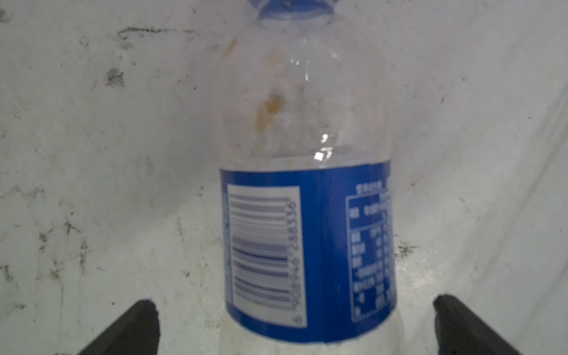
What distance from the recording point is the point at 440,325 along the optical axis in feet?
0.310

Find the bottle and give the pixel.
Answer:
(305, 206)

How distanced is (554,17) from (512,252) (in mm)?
99

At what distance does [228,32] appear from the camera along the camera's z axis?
12.4cm

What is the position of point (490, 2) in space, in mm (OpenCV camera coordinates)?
(90, -71, 119)

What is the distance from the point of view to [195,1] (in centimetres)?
12.2

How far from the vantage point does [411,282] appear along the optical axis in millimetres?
140

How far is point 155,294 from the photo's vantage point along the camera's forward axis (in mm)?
143

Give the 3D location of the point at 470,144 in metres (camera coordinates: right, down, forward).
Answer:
(0.083, -0.014, 0.129)

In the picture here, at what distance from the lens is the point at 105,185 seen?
0.446 ft

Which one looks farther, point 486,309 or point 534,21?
point 486,309

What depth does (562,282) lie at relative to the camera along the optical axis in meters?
0.138

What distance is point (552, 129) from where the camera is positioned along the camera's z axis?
127 mm

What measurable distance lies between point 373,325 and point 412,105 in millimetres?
85

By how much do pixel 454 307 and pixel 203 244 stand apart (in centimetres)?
9.9

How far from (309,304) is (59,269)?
0.123 meters

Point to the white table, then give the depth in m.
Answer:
(9,114), 0.132 m
